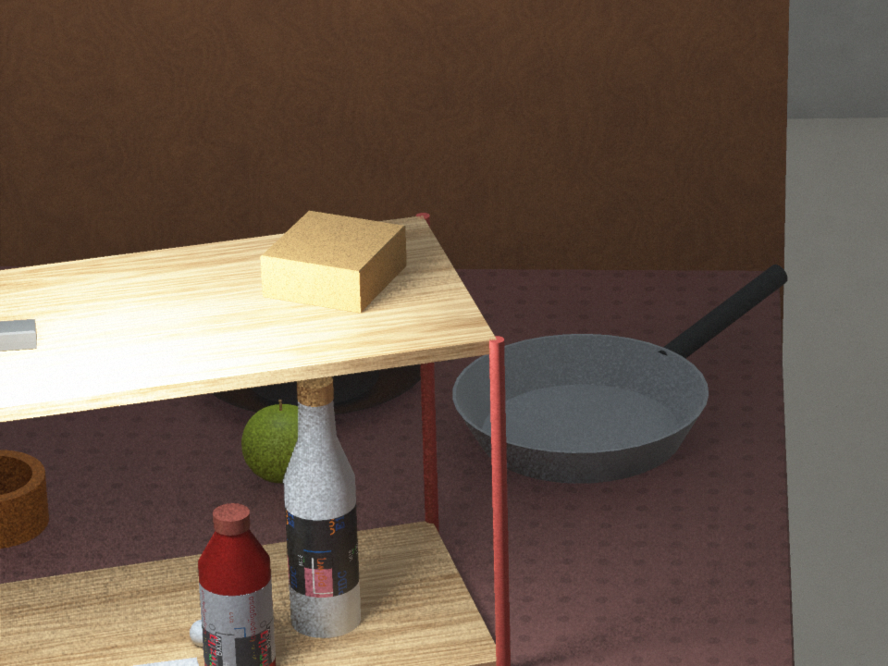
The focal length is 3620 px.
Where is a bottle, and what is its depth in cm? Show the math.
Position in the image: (236, 594)
Edges: (199, 587), (271, 583)
Size in pixels = √((271 - 199)² + (587 - 583)²) = 72 px
True size ≈ 5.9 cm
Distance = focal length × true size / size in pixels = 3620 × 5.9 / 72 = 296.6 cm
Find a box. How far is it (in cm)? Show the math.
Position in the image: (334, 261)
Edges: (266, 251), (400, 272)
Size in pixels = √((400 - 266)² + (272 - 251)²) = 136 px
True size ≈ 11.5 cm
Distance = focal length × true size / size in pixels = 3620 × 11.5 / 136 = 306.1 cm
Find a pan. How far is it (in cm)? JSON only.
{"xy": [599, 397], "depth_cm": 346.8}
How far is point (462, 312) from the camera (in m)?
2.94
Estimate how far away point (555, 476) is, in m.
3.32
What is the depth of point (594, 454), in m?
3.29
